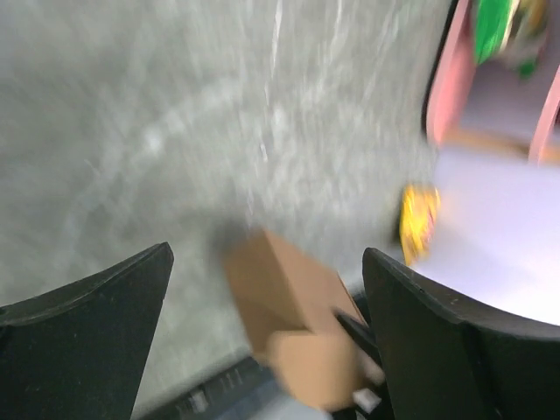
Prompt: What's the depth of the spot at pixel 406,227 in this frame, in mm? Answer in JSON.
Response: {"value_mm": 685}

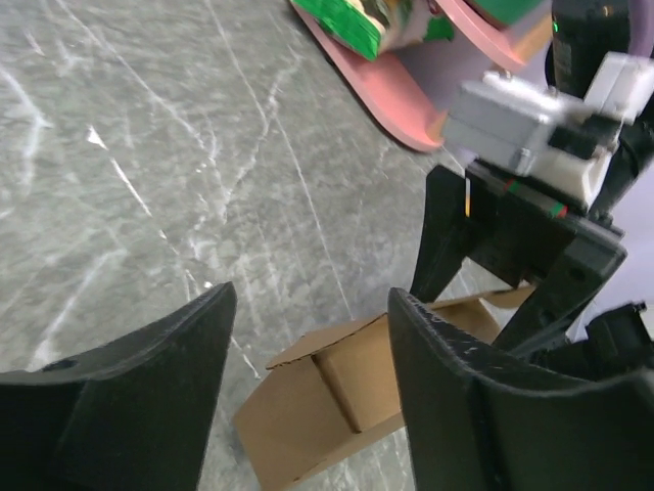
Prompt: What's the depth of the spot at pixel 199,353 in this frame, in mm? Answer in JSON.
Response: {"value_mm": 113}

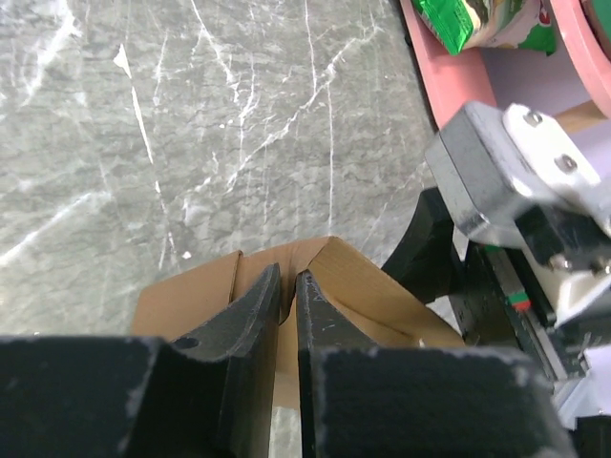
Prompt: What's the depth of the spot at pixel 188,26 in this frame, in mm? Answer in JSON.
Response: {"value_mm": 334}

